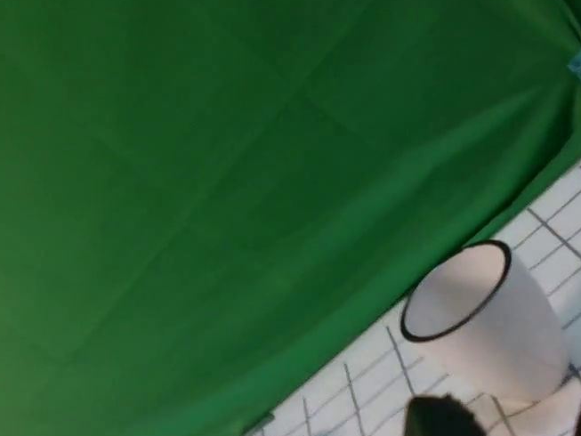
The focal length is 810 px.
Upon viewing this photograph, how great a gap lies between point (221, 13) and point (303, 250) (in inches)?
8.08

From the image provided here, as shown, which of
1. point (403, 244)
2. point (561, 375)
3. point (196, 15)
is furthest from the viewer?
point (403, 244)

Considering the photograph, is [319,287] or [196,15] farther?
[319,287]

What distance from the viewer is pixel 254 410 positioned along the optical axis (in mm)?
718

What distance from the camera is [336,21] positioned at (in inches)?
24.74

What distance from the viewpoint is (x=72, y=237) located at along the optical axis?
27.02 inches

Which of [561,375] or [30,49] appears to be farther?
[30,49]

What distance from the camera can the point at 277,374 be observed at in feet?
2.329

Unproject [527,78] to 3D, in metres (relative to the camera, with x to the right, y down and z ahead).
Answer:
(0.183, -0.108, 0.654)

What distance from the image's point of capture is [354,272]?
27.24 inches

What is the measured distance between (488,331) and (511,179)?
252 millimetres

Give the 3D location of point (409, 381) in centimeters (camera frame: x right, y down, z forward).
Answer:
(8.6, 11.8, 59.0)

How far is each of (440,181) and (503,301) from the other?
243 mm

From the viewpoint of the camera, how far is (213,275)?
27.45 inches

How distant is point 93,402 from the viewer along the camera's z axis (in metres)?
0.738

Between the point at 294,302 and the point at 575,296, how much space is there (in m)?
0.248

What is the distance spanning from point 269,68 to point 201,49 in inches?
2.18

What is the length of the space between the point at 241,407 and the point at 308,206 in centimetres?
19.3

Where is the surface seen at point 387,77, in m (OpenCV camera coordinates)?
(0.075, -0.109, 0.644)

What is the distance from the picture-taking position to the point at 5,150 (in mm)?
661

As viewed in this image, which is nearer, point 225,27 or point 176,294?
point 225,27

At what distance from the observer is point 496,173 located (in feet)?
2.192

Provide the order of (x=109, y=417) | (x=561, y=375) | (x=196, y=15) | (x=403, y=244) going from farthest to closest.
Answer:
1. (x=109, y=417)
2. (x=403, y=244)
3. (x=196, y=15)
4. (x=561, y=375)
